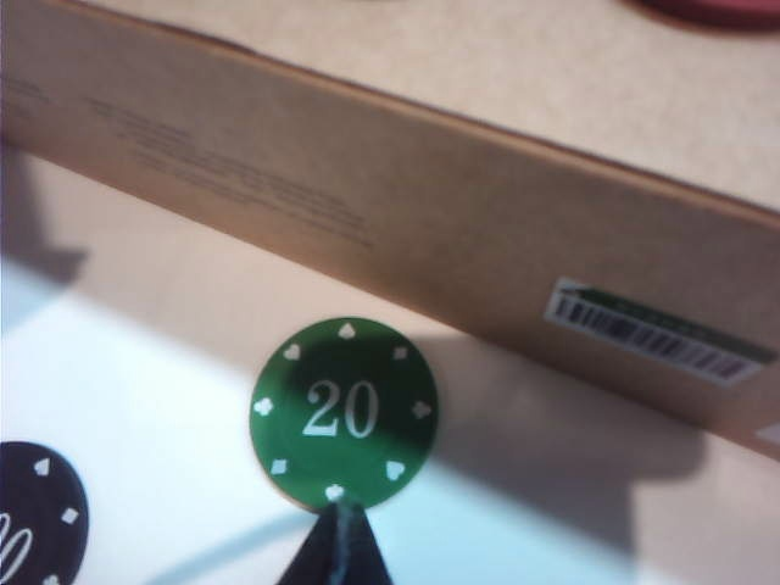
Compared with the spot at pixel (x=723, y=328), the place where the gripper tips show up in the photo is lower.
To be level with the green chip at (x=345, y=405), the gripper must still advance 0.021 m.
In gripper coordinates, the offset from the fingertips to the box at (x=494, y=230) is 0.021 m to the right, 0.051 m up and 0.003 m forward.
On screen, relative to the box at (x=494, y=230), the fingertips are lower.
